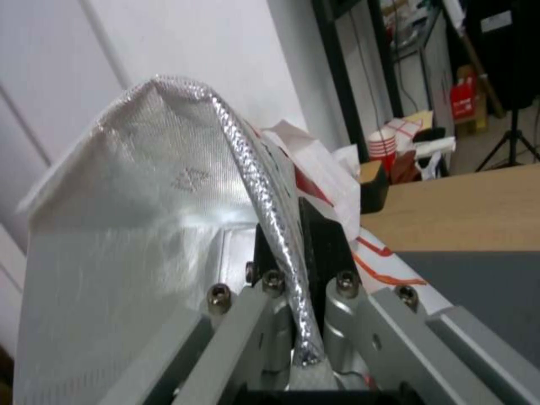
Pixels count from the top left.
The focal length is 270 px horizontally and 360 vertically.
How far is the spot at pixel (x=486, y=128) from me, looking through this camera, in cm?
Its depth is about 206.9 cm.

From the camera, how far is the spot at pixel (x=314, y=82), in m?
Maybe 0.915 m.

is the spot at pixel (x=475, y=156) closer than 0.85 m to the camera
no

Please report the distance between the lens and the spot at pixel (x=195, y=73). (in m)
Roughly 1.050 m.

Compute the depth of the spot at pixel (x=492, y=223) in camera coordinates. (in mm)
Close to 547 mm.

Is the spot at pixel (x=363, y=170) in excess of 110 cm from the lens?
no

